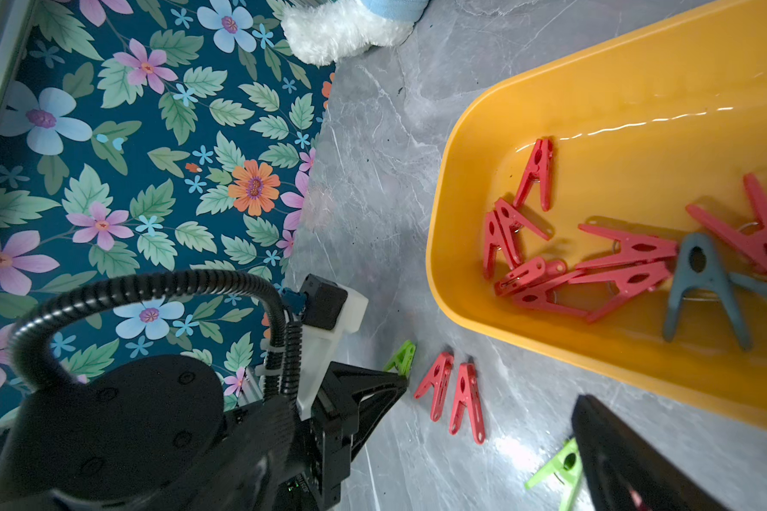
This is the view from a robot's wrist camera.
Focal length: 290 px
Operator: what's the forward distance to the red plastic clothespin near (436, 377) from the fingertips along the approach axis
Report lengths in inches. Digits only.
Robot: 4.8
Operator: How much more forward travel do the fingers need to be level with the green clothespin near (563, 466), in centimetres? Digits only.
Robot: 4.5
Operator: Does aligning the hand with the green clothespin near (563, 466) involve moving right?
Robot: Yes.
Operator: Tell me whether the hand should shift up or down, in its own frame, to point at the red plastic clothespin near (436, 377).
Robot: down
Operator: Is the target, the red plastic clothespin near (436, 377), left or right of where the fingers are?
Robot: right
